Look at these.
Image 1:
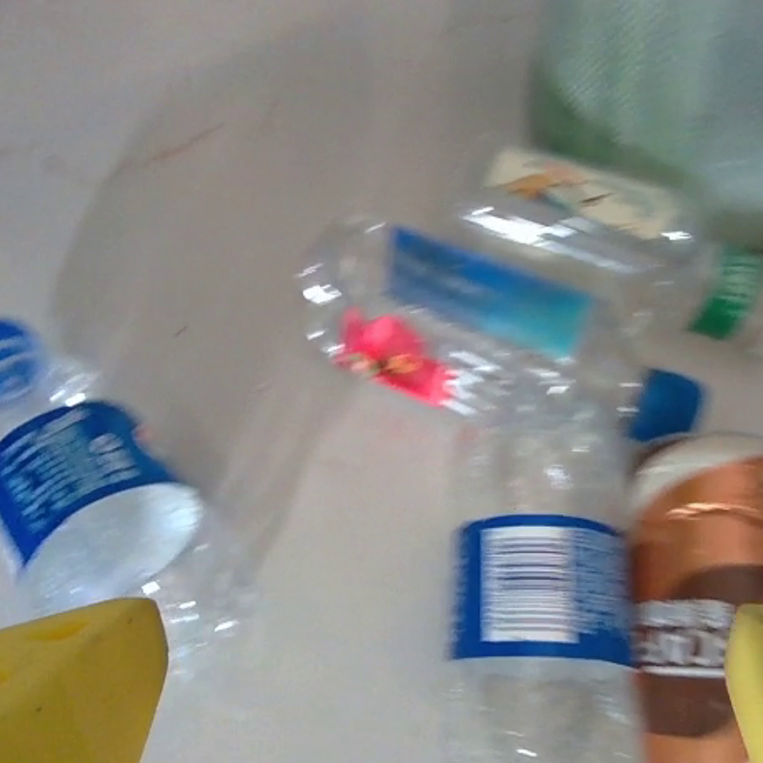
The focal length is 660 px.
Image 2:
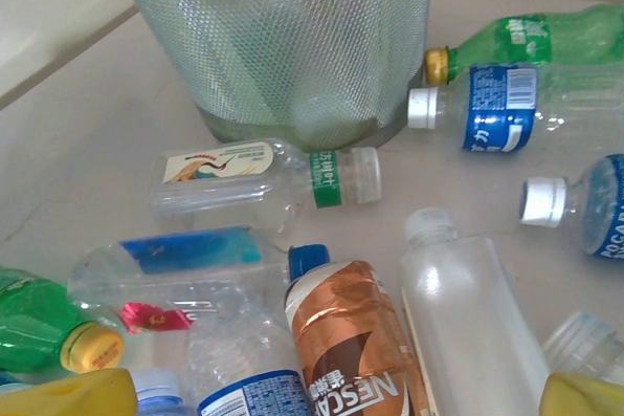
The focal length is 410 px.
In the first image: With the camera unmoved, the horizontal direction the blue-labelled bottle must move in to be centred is left.
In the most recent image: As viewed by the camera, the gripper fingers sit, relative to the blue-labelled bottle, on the left.
